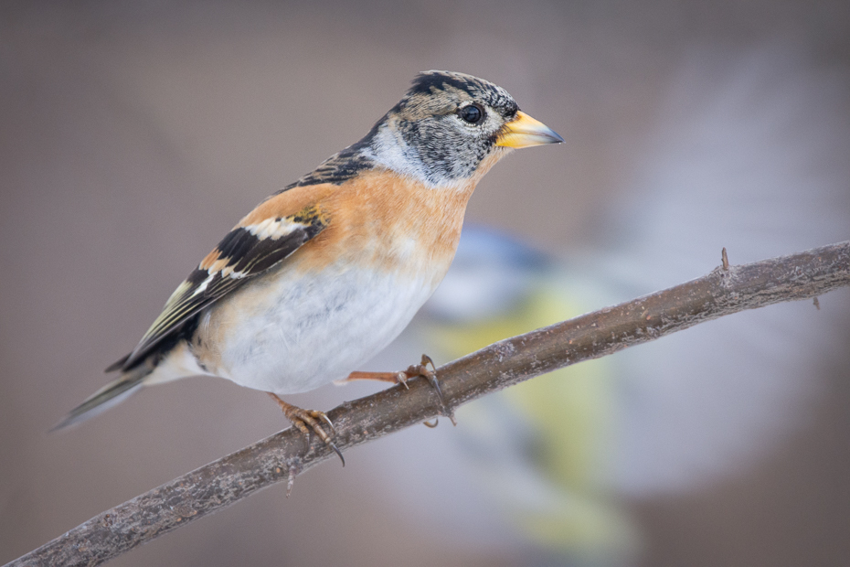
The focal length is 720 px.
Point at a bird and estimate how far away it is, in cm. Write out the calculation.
Pixel: (332, 257)
Edges: (58, 425), (515, 103)
Apparent span = sqrt((515 - 58)^2 + (425 - 103)^2) = 559 px
Actual span: about 13.3 cm
Depth = focal length * actual span / apparent span = 720 * 13.3 / 559 = 17.1 cm
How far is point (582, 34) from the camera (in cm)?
23.2
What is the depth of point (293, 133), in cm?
23.8
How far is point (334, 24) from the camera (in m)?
0.227
